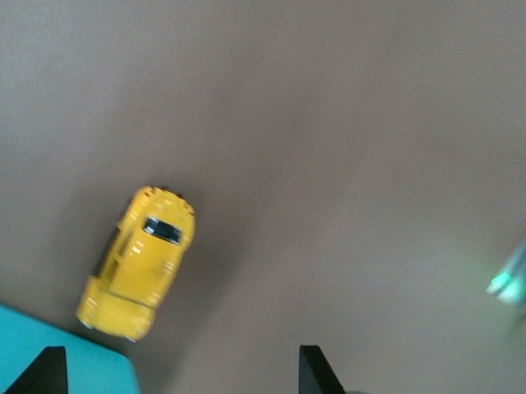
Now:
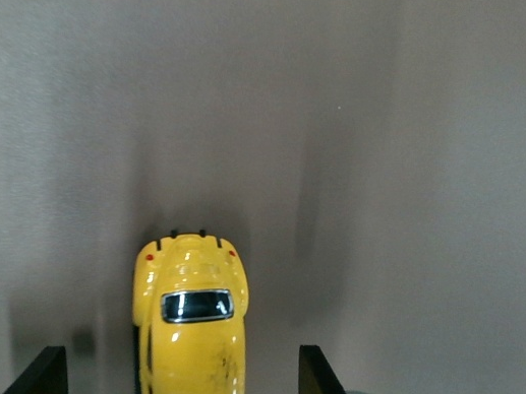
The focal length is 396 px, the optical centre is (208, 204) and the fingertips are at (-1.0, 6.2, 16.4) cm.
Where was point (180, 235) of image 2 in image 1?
[167, 190]
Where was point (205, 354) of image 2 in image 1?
[155, 256]
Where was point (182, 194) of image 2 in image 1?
[178, 168]
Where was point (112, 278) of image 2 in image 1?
[118, 195]
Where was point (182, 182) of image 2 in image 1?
[181, 161]
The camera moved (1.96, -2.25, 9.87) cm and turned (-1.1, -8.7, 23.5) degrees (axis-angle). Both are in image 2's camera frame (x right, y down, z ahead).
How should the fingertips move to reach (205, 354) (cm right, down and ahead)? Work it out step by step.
In image 1: (155, 256)
Lens distortion: small
Without the rotation = (155, 256) rotated by (1.1, 8.7, -23.5) degrees = (237, 253)
Shift in y = 253 - 354 = -101 px
Pixels from centre = 253 - 204 = 49 px
Depth = (focal length * move down - pixels from centre * move ahead) / shift = (396 * (-2.25) - 49 * 9.87) / (-101) = (-891 - 483.63) / (-101) = -1374.63 / (-101) = 13.6 cm
Right of the camera = (x - centre x) * depth / focal length = (205 - 208) * 13.6 / 396 = -0.1 cm
Down from the camera = (y - centre y) * depth / focal length = (354 - 204) * 13.6 / 396 = 5.2 cm
Offset = (right, down, depth) - fingertips = (-0.1, 5.2, 13.6) - (-1.0, 6.2, 16.4) = (0.9, -1.0, -2.8) cm
Between the fingers? maybe
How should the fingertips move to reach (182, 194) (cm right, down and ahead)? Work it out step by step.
In image 1: (178, 168)
Lens distortion: small
Without the rotation = (178, 168) rotated by (1.1, 8.7, -23.5) degrees = (223, 163)
Shift in x = 223 - 182 = 41 px
Pixels from centre = 223 - 208 = 15 px
Depth = (focal length * move right - pixels from centre * move ahead) / shift = (396 * 1.96 - 15 * 9.87) / 41 = (776.16 - 148.05) / 41 = 628.11 / 41 = 15.3 cm
Right of the camera = (x - centre x) * depth / focal length = (182 - 208) * 15.3 / 396 = -1.0 cm
Down from the camera = (y - centre y) * depth / focal length = (194 - 204) * 15.3 / 396 = -0.4 cm
Offset = (right, down, depth) - fingertips = (-1.0, -0.4, 15.3) - (-1.0, 6.2, 16.4) = (0.0, -6.6, -1.1) cm
Between the fingers? no
